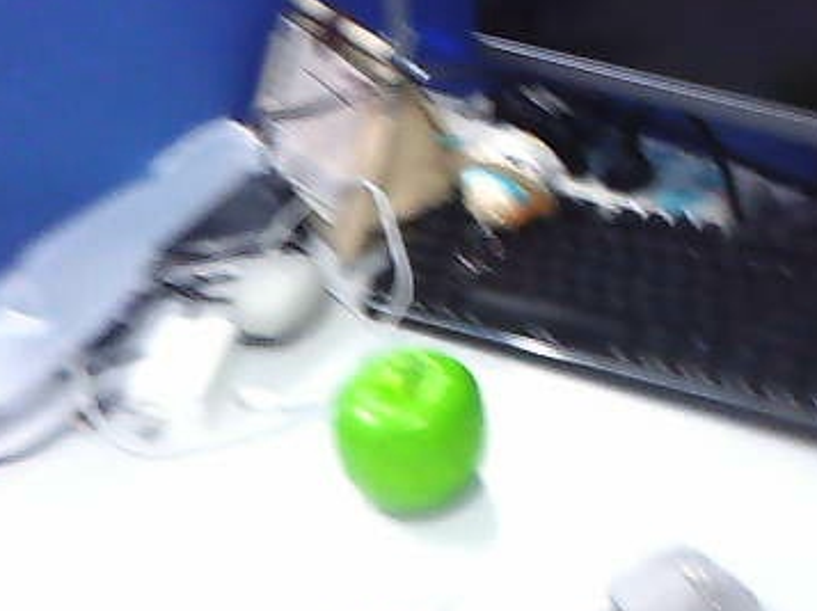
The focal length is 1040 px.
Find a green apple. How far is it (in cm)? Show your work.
Location: (410, 417)
Edges: (395, 352), (426, 509)
Size in pixels = √((426 − 395)² + (509 − 352)²) = 160 px
Real size ≈ 8.0 cm
Depth = focal length × real size / size in pixels = 1040 × 8.0 / 160 = 52.0 cm
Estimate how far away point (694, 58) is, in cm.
60.4
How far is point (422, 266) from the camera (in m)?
0.68
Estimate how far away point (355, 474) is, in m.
0.51
